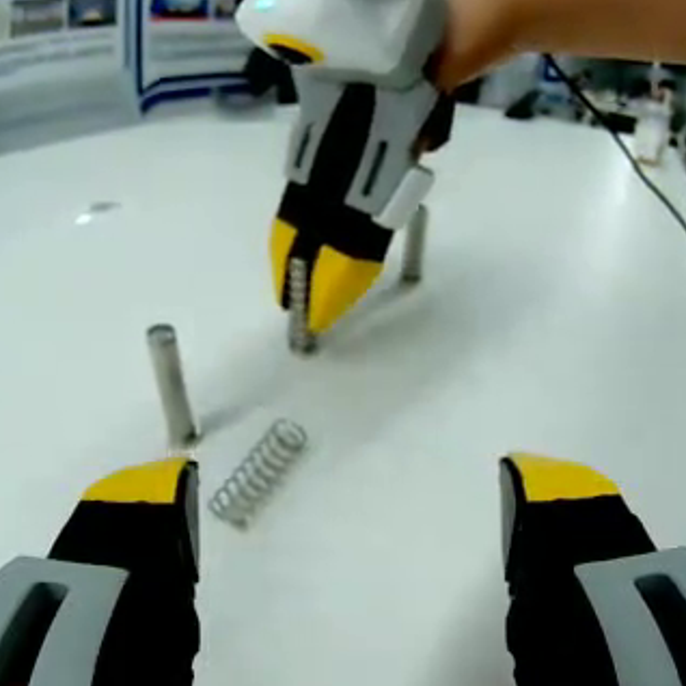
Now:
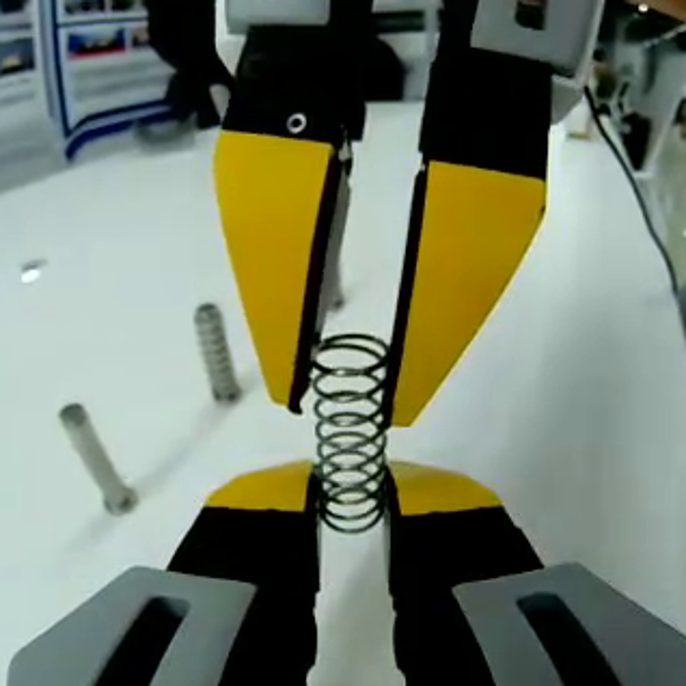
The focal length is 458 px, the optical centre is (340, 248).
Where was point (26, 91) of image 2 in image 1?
[105, 45]
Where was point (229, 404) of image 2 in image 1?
[304, 355]
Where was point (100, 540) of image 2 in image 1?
hidden
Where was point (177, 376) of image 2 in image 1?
[252, 323]
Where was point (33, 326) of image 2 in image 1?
[102, 260]
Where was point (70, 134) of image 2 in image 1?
[144, 93]
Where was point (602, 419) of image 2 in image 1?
[657, 419]
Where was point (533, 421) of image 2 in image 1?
[595, 411]
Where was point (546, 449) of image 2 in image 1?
[605, 438]
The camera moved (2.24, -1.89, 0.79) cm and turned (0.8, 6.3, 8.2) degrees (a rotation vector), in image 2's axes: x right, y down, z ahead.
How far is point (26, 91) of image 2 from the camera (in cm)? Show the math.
Same point in image 1: (105, 45)
Lens distortion: too large to triangulate
Depth by eye ≈ 169.7 cm
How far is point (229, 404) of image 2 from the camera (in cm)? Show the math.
Same point in image 1: (304, 355)
Lens distortion: too large to triangulate
Depth by eye ≈ 23.5 cm
